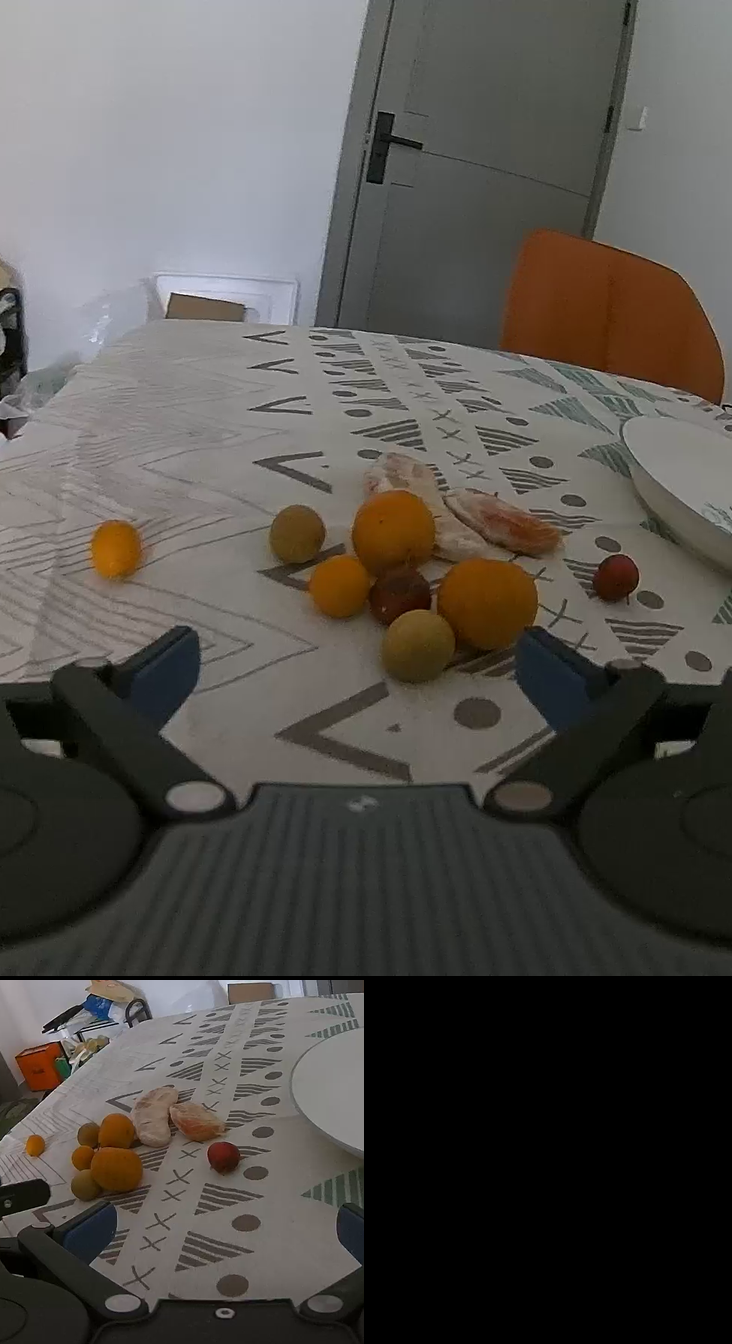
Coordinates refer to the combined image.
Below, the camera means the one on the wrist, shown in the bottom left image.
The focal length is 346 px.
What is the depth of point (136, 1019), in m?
1.90
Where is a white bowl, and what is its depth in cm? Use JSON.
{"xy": [354, 1075], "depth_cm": 30.8}
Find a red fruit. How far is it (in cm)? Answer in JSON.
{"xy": [223, 1156], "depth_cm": 26.2}
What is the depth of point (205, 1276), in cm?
19.7
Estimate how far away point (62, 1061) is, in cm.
216.6
